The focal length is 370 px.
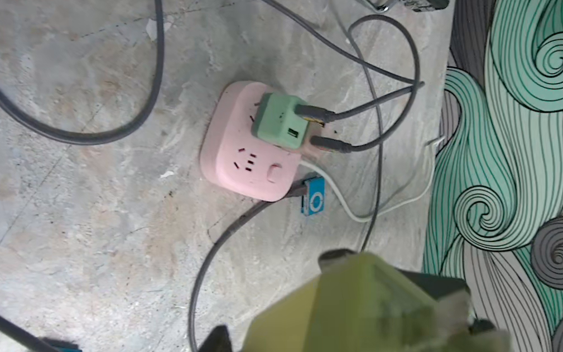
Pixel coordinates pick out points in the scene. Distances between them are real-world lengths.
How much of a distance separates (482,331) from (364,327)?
0.112ft

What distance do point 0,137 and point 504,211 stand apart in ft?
2.375

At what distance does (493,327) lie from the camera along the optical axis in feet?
0.286

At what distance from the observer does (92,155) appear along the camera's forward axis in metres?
0.306

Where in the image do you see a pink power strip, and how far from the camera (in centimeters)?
(248, 153), 35.9 centimeters

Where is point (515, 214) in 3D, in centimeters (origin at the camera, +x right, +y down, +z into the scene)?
(44.0, 7.1, 65.2)

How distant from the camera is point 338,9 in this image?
0.444m

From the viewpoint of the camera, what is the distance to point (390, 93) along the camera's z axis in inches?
20.89

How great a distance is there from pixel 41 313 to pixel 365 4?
0.439m

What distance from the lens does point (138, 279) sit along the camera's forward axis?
0.348m

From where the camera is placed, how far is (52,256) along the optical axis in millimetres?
304

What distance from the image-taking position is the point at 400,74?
56.3 cm

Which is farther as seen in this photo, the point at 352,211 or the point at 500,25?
the point at 500,25

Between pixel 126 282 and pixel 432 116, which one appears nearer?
pixel 126 282

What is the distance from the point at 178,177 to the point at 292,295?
0.900ft

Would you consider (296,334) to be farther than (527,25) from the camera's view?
No

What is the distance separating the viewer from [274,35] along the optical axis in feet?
1.278

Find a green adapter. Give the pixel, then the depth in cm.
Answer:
[283,122], 32.3 cm

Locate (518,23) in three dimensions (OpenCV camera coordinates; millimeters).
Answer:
(459, -273, 629)
